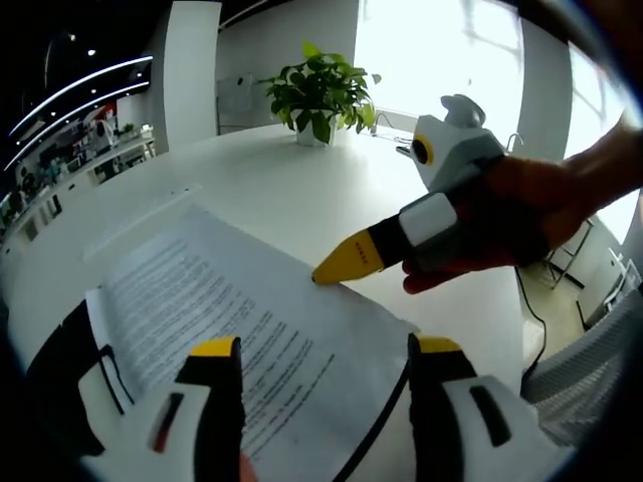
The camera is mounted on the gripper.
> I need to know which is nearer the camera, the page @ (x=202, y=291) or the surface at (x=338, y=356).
It looks like the surface at (x=338, y=356) is nearer.
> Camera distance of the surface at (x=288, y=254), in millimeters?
It's about 231 millimeters away.
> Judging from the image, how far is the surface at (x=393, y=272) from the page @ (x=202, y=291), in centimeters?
~19.4 centimeters
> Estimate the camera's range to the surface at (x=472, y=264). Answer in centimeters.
Estimated at 11.9 centimeters.
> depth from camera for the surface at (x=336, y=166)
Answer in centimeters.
Around 48.9 centimeters.
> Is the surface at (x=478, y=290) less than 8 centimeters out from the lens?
No
